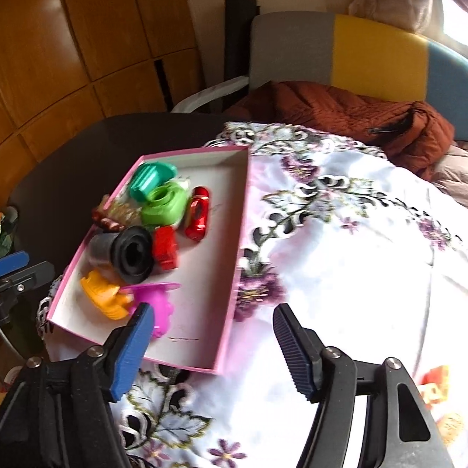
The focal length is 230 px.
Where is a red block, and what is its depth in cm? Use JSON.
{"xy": [165, 246], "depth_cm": 21.3}
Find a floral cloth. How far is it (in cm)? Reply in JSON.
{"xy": [362, 265], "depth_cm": 20.3}
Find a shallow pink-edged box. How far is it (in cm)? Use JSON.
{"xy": [207, 283], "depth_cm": 21.7}
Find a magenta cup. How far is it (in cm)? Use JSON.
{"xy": [159, 305], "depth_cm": 18.0}
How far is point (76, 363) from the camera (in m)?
0.065
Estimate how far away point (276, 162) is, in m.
0.322
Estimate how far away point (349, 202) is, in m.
0.255
